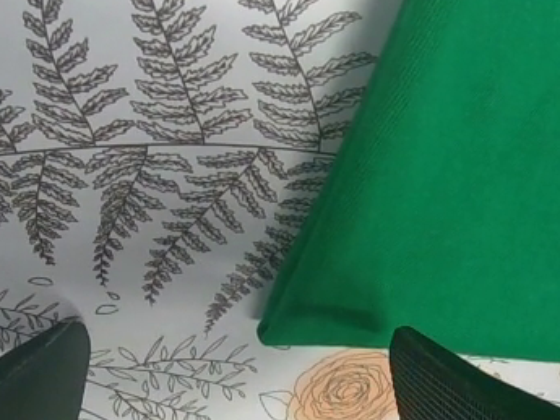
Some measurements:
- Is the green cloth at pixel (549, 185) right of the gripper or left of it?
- right
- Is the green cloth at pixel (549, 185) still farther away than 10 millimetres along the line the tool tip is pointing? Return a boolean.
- true
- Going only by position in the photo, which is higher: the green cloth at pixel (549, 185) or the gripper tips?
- the green cloth at pixel (549, 185)
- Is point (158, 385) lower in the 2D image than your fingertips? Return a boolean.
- true
